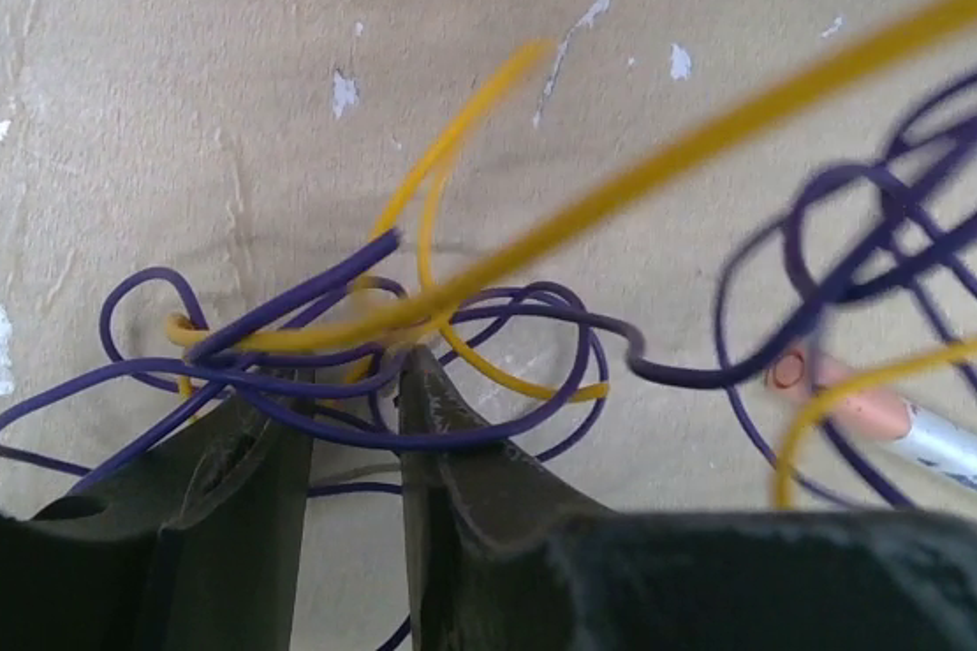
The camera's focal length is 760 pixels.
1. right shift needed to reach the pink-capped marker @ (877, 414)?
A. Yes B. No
A.
